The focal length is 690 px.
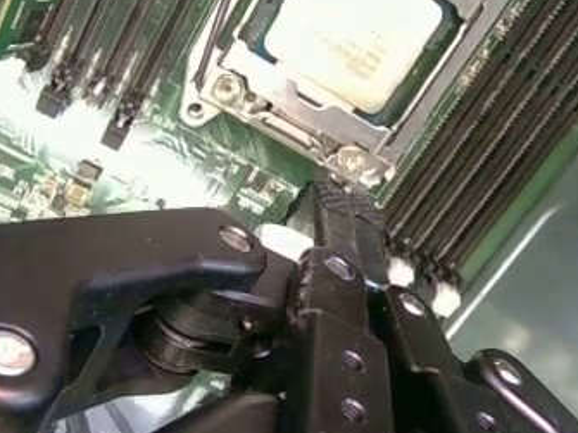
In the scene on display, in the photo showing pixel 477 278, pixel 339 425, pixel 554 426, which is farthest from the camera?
pixel 477 278

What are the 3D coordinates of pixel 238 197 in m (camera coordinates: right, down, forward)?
(-0.017, -0.006, 0.234)

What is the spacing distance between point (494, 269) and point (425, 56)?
8.3 cm

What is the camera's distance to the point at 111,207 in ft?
0.762

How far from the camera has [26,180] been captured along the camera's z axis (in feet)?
0.742

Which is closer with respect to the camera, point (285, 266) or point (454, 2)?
point (285, 266)

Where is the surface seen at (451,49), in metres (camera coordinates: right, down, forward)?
(0.050, -0.051, 0.215)

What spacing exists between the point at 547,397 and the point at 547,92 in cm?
13.6

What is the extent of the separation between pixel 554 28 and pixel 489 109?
31 millimetres

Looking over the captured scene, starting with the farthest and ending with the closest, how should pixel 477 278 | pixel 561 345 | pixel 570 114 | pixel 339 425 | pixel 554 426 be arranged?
1. pixel 477 278
2. pixel 570 114
3. pixel 561 345
4. pixel 554 426
5. pixel 339 425

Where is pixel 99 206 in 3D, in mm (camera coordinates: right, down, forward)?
(-64, -3, 232)

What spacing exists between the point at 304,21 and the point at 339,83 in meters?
0.021

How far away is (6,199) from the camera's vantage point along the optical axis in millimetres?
228

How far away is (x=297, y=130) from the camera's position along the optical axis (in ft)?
0.724

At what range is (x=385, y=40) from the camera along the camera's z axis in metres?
0.209

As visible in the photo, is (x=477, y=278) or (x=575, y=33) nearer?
(x=575, y=33)

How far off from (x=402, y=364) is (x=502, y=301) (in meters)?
0.141

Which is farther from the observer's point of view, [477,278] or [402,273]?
[477,278]

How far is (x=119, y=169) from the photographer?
22.7 centimetres

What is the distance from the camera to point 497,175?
0.771 ft

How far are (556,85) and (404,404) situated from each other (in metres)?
0.157

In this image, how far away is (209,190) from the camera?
0.233 meters

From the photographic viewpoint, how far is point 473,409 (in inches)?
3.69
